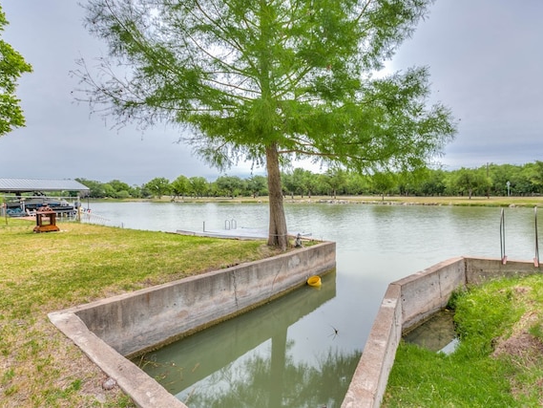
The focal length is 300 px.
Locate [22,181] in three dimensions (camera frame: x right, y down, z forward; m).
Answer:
(-31.25, -2.88, 37.98)

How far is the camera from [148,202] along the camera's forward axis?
72769 millimetres

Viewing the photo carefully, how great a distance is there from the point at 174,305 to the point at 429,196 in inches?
2724

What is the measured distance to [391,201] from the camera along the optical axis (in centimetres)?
5478

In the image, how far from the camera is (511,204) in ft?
124

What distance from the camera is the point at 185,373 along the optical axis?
173 inches

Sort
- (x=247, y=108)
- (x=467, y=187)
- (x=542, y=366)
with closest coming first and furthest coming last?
(x=542, y=366)
(x=247, y=108)
(x=467, y=187)

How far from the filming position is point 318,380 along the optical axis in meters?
4.34

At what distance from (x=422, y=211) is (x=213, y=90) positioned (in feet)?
102

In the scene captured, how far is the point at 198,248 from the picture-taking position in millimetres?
8856

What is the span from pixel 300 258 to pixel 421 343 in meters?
3.71

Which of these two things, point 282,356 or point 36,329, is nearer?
point 36,329

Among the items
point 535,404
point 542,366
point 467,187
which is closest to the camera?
point 535,404

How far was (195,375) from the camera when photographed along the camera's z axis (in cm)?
442

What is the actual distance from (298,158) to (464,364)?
6.61 meters

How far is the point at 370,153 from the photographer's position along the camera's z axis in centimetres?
755

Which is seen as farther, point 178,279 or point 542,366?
point 178,279

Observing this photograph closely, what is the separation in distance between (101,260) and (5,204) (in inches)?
593

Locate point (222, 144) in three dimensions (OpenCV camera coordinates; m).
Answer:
(-1.28, -1.56, 7.97)

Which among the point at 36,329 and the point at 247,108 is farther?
the point at 247,108

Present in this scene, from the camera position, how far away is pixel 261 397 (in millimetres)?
4008

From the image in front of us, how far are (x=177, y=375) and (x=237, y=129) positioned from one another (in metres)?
5.07

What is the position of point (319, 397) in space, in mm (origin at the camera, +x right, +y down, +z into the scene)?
(624, 2520, 3964)
